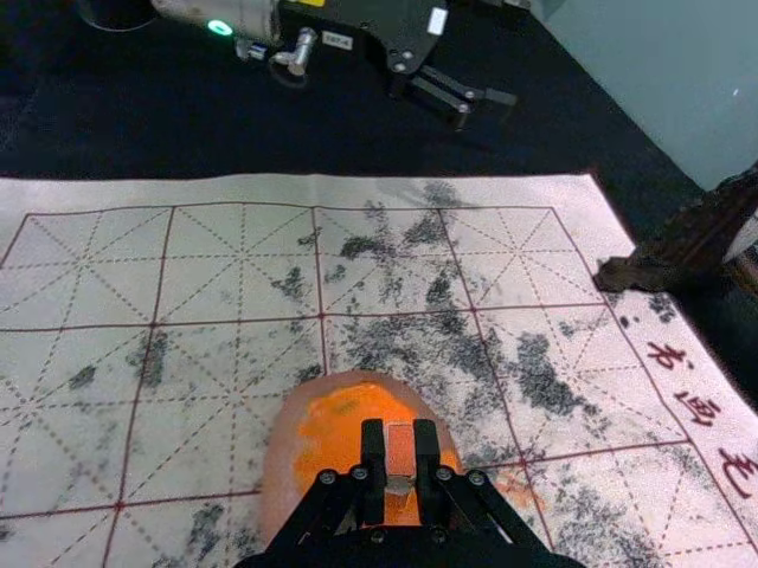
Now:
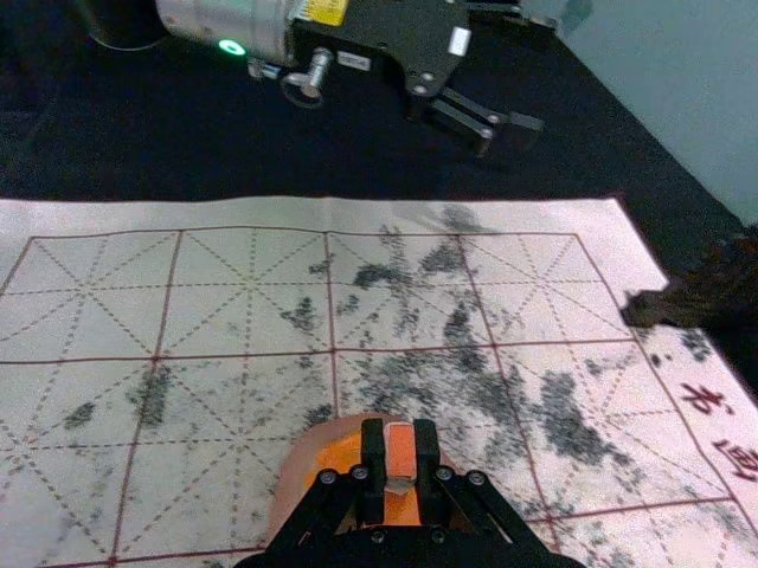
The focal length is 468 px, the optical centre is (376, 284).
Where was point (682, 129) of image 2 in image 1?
[655, 108]
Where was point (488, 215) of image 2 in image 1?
[468, 191]
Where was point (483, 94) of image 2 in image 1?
[465, 76]
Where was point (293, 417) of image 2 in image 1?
[284, 376]
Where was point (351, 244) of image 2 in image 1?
[337, 218]
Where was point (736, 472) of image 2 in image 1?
[693, 419]
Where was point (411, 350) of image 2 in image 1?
[396, 315]
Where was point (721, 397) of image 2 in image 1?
[683, 353]
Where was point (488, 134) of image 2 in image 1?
[465, 109]
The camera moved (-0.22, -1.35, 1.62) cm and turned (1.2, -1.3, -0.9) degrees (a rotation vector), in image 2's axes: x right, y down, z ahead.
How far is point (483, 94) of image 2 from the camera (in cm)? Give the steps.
Match in image 1: (465, 76)
Lens distortion: small
Without the rotation = (465, 76) rotated by (-1.2, 1.3, 0.9) degrees = (478, 88)
Parallax in y = 88 - 94 = -6 px, too small to triangulate
Estimated depth ≈ 50.6 cm
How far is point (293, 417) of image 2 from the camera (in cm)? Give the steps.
Match in image 1: (284, 376)
Lens distortion: small
Without the rotation = (284, 376) rotated by (-1.2, 1.3, 0.9) degrees = (293, 384)
Parallax in y = 384 - 417 = -33 px
Pixels from centre = 384 - 284 = 100 px
Depth = (focal length * move down - pixels from centre * move ahead) / parallax = (468 * (-1.35) - 100 * 1.62) / (-33) = (-631.8 - 162) / (-33) = -793.8 / (-33) = 24.1 cm
